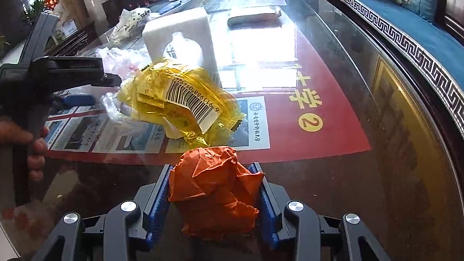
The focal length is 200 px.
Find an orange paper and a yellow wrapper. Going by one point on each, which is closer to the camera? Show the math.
Orange paper: at (213, 191), depth ≈ 8.9 cm
Yellow wrapper: at (178, 94), depth ≈ 16.0 cm
Compare the depths: 8.9 < 16.0
Closer to the camera: orange paper
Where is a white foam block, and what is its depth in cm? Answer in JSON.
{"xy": [191, 22], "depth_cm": 21.6}
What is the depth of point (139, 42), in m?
0.479
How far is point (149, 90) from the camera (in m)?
0.167
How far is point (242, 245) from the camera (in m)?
0.111
